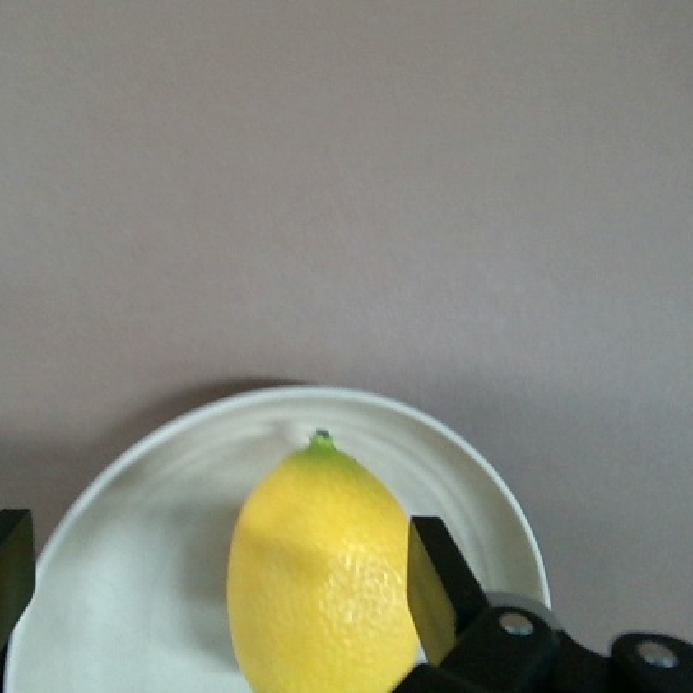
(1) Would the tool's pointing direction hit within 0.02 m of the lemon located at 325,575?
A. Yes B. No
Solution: B. No
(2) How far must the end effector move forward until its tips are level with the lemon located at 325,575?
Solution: 14 mm
